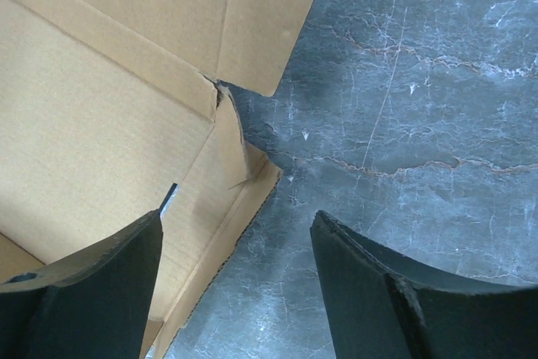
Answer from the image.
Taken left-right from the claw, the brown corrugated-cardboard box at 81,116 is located 0.090 m left.
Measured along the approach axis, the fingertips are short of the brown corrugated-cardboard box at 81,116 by 0.065 m.
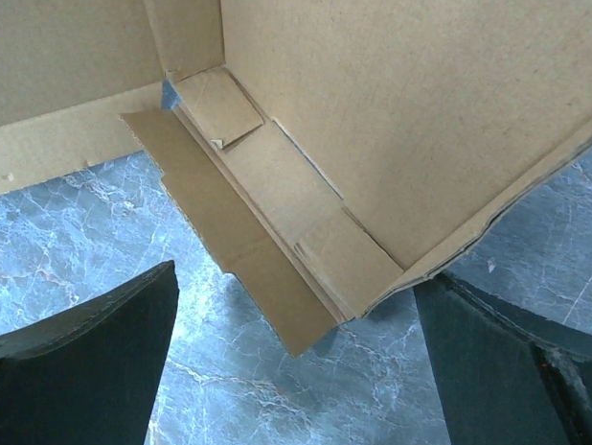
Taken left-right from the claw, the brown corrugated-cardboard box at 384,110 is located 0.025 m right.
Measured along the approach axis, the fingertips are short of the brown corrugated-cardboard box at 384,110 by 0.015 m.
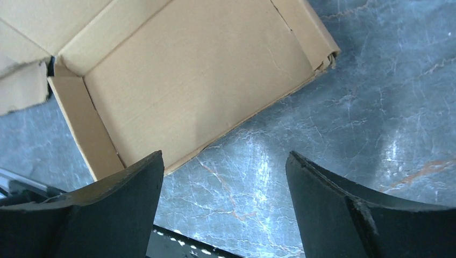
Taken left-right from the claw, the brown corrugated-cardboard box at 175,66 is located 0.048 m left.
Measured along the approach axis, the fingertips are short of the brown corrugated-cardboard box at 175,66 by 0.106 m.
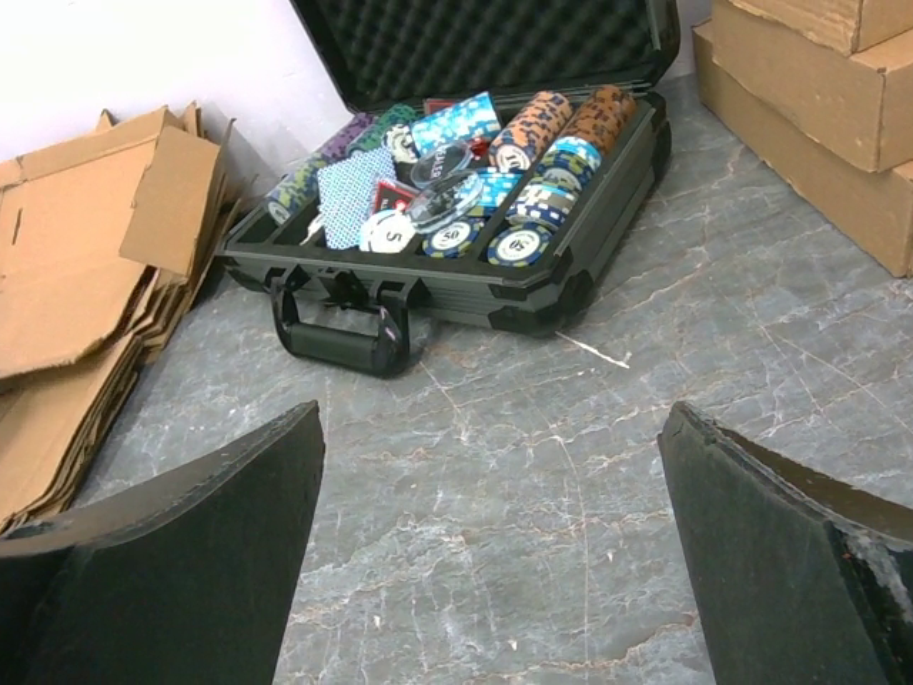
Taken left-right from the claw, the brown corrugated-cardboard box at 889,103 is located 0.172 m right.
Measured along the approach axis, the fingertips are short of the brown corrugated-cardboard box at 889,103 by 0.169 m.
